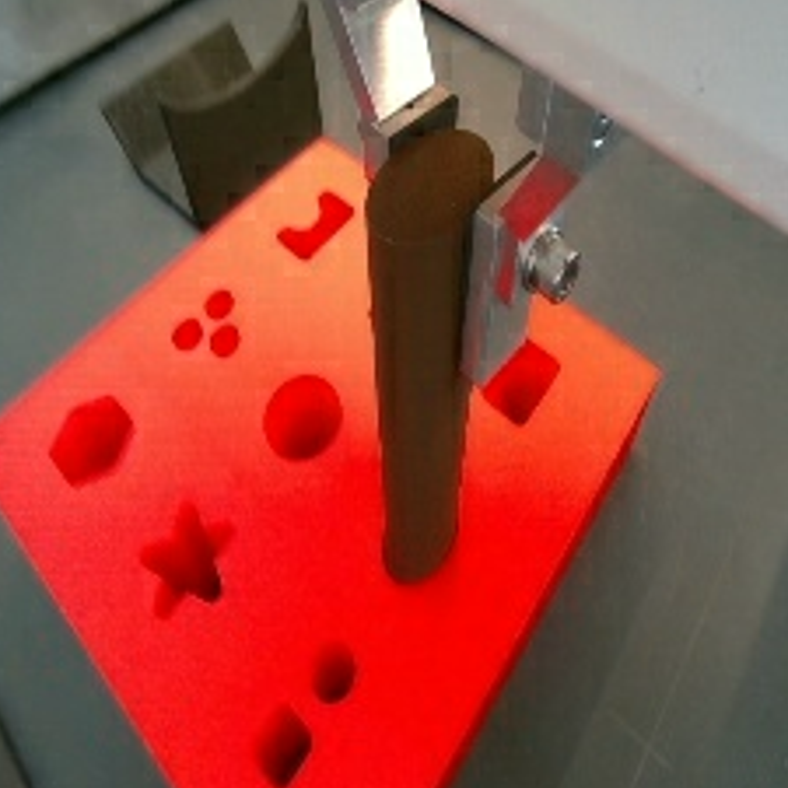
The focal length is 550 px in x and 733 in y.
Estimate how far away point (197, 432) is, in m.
0.248
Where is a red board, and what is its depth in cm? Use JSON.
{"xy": [432, 670], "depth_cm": 20.0}
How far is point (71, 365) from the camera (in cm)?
26.7
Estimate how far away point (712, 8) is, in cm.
6.0
